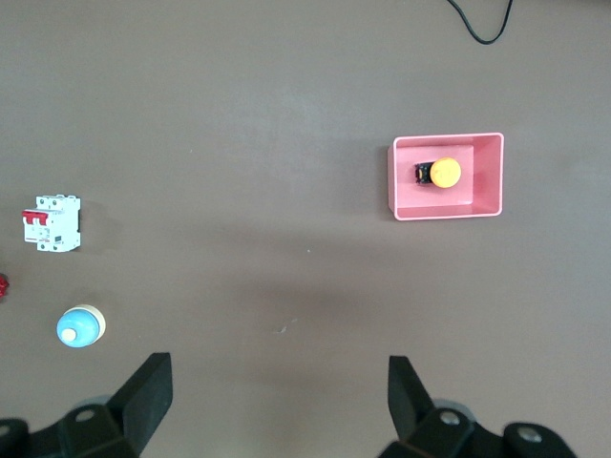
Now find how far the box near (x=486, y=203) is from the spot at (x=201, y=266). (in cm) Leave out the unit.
43.2
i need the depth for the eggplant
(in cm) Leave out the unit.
not found
